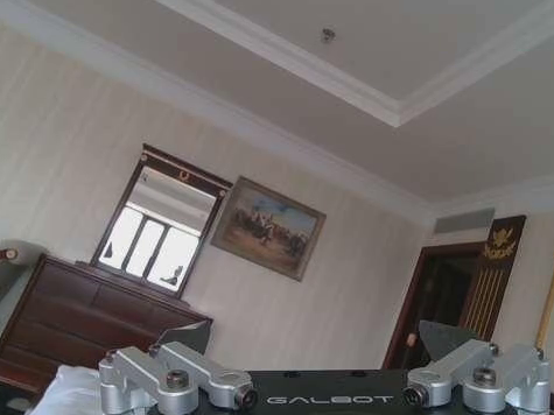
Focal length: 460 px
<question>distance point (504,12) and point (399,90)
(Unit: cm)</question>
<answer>91 centimeters.</answer>
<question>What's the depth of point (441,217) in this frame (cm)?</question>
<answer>400 centimeters.</answer>
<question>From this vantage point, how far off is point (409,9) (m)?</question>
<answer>2.23 meters.</answer>
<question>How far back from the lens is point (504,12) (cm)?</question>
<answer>203 centimeters.</answer>
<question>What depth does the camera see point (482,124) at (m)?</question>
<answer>2.68 meters.</answer>
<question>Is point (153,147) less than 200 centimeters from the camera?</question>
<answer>No.</answer>
